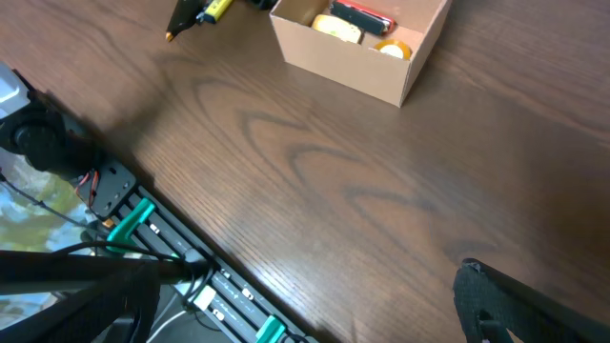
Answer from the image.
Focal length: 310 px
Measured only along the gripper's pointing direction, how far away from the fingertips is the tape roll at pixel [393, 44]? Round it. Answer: 40 cm
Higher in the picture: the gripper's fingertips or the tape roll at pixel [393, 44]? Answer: the tape roll at pixel [393, 44]
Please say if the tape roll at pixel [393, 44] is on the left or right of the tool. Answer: right
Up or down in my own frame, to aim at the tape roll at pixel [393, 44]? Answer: up
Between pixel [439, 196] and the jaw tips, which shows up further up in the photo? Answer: pixel [439, 196]
